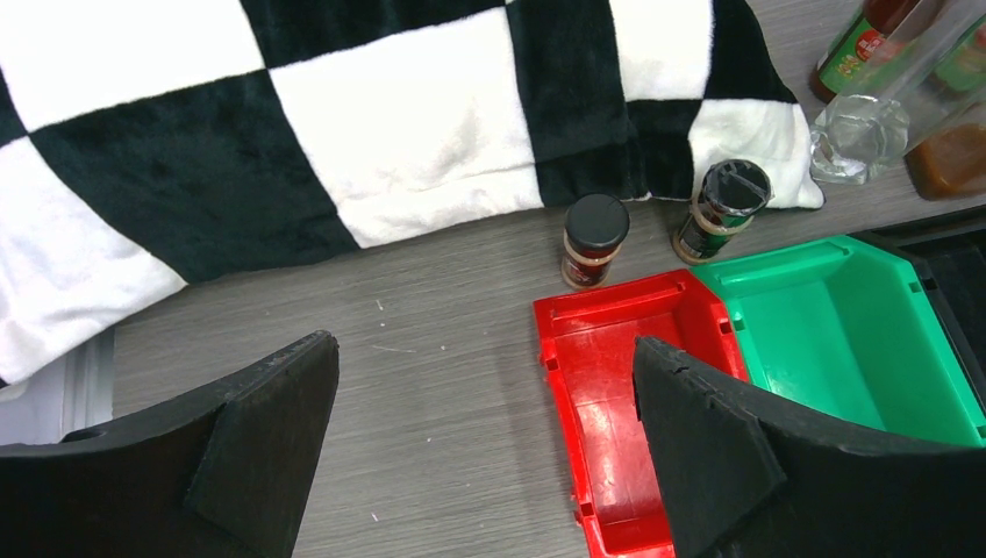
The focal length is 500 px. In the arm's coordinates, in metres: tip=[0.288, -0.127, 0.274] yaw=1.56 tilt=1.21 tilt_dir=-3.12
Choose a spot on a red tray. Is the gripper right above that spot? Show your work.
Red tray: at (605, 407)
Going straight down, the gripper lands at: (517, 414)
Gap right in the picture ≈ 0.068 m
Gap up in the picture ≈ 0.004 m
Picture right, in the arm's axes = (cos(yaw), sin(yaw)) = (cos(1.56), sin(1.56)) = (0.011, 1.000)
Picture up, in the arm's axes = (-sin(yaw), cos(yaw)) = (-1.000, 0.011)
Move = gap right * picture right + gap up * picture up = 0.068 * (0.011, 1.000) + 0.004 * (-1.000, 0.011) = (-0.003, 0.068) m
Goal = tip + move = (0.288, -0.127) + (-0.003, 0.068) = (0.285, -0.059) m
Length of the move = sqrt((-0.003)^2 + 0.068^2) = 0.068 m
Lined up (within 0.02 m)? 0.068 >= 0.02, so no
